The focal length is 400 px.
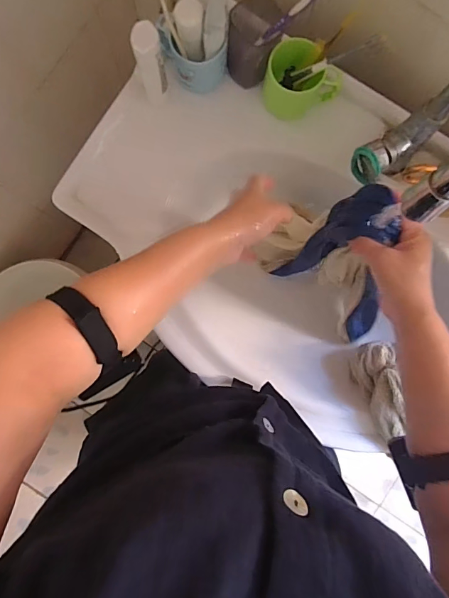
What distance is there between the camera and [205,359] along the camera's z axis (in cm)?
59.4

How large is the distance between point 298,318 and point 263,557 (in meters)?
0.550

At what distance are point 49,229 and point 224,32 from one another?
79.7cm

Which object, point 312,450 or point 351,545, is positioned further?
point 312,450

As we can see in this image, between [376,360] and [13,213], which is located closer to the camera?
[376,360]

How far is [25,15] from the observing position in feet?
2.202

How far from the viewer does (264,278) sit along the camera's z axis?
72.0cm

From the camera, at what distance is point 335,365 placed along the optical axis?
654 millimetres

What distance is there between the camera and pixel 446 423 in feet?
1.195

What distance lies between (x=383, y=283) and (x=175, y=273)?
8.59 inches

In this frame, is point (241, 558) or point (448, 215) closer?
point (241, 558)

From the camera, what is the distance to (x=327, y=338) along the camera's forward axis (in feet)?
2.315

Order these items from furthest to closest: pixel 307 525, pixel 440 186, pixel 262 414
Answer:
1. pixel 262 414
2. pixel 440 186
3. pixel 307 525

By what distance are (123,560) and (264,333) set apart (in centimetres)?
53.8

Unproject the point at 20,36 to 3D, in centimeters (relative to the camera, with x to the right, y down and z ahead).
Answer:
(-35.1, -45.2, 68.5)

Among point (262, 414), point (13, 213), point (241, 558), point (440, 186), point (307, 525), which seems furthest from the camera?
point (13, 213)

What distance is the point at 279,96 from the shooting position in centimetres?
58.5

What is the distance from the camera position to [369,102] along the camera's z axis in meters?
0.597

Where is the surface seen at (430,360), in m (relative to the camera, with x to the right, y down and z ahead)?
(0.197, 0.059, 0.382)

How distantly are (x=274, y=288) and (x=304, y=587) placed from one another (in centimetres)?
56.4

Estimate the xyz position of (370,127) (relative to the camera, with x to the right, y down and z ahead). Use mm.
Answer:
(225, -264, 614)

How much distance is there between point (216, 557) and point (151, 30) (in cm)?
54.0

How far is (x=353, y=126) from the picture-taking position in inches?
24.37
